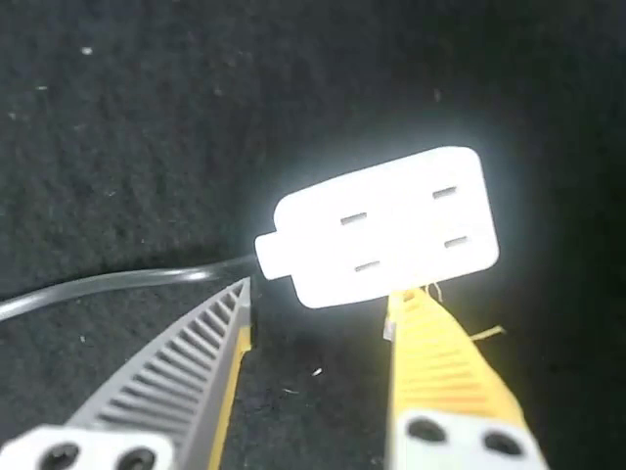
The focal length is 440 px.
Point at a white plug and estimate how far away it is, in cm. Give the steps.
Location: (401, 224)
Opposite edges: (260, 261), (488, 201)
Span in the image = sqrt((488 - 260)**2 + (261 - 201)**2) = 236 px
True span ~ 5.6 cm
Distance from the camera = focal length * true span / span in the image = 440 * 5.6 / 236 = 10.4 cm
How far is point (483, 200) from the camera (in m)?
0.103
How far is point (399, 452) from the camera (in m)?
0.069
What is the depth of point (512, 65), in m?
0.118
